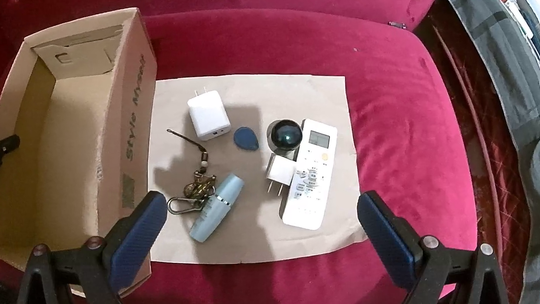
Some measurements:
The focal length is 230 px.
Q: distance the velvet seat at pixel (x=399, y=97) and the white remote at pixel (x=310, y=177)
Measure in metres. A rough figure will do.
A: roughly 0.23 metres
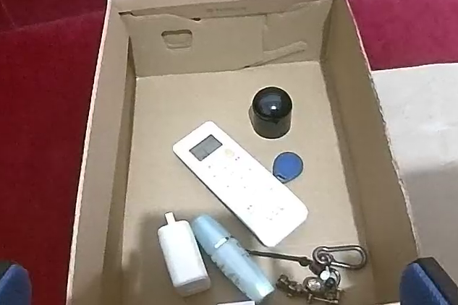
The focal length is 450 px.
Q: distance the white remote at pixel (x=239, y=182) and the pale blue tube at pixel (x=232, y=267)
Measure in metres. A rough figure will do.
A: roughly 0.08 metres
